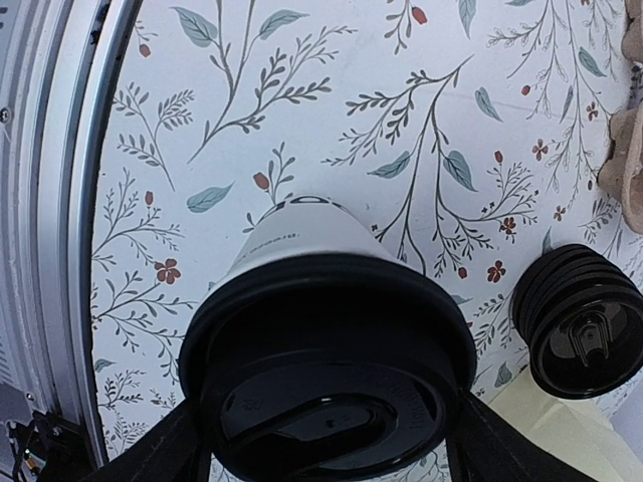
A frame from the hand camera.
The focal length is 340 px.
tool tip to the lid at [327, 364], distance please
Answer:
Estimated at 3.2 cm.
